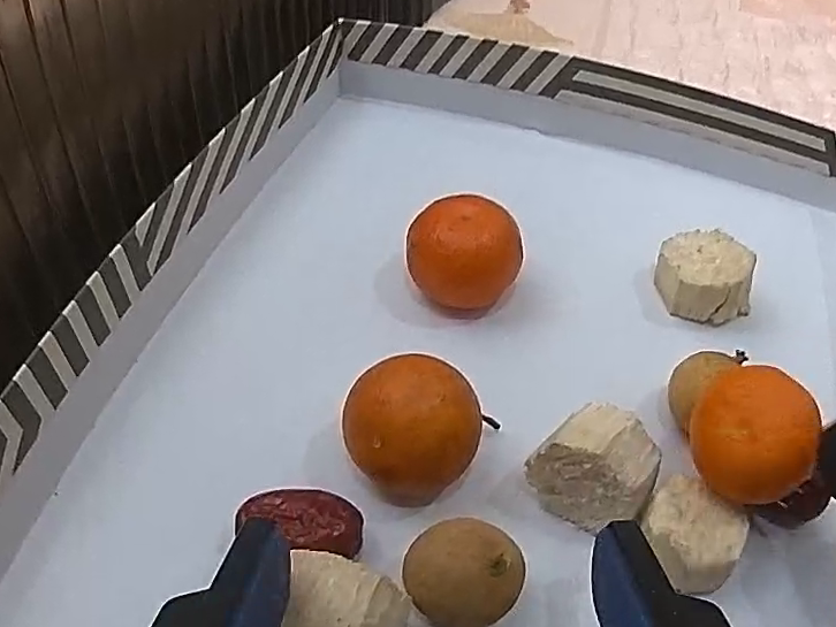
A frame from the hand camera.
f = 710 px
- How far into the scene is the small round brown longan at (462, 570), counting from the camera, in centimeters?
- 13.6 centimeters
- Tell me if the small round brown longan at (462, 570) would slide into a 4 centimeters opening without touching the sides. Yes or no?
- yes
- From the camera's point of view, which is nearer: the pale chunk at (706, 268) or the white vegetable at (591, 471)?
- the white vegetable
